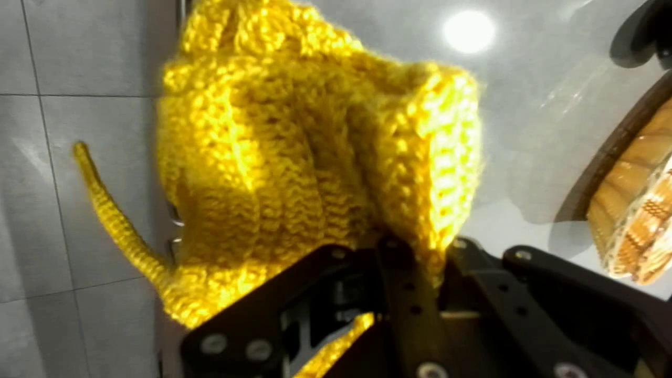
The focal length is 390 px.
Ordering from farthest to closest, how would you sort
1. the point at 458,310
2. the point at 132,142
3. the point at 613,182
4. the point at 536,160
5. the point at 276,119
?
the point at 132,142 > the point at 613,182 > the point at 536,160 > the point at 276,119 > the point at 458,310

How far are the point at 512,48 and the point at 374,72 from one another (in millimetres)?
150

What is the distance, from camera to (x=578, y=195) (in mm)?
373

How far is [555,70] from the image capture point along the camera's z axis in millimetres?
265

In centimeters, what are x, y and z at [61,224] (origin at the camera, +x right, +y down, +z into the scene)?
(-74.6, 9.6, 104.5)

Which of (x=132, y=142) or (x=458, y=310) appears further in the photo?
(x=132, y=142)

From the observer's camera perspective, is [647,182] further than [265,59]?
Yes

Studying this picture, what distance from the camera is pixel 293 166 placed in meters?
0.138

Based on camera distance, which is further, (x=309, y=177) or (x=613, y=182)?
(x=613, y=182)

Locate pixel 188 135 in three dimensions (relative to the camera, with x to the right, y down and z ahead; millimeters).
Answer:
(-51, -19, 133)

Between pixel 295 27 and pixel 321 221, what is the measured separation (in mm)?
68

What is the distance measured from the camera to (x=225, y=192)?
14.1 centimetres

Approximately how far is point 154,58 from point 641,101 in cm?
97.4

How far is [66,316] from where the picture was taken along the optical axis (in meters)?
1.182

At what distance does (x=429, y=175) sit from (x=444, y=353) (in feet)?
0.173

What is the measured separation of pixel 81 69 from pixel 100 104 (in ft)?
0.295

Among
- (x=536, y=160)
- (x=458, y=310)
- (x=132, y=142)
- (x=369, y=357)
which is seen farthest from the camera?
(x=132, y=142)

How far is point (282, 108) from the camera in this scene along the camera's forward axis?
0.131 meters

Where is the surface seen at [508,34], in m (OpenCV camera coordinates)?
(0.101, -0.091, 0.227)

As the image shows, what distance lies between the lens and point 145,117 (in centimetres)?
100.9

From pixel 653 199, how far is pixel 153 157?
108.0cm

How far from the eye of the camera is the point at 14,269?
104.8 cm

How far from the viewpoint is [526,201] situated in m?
0.333
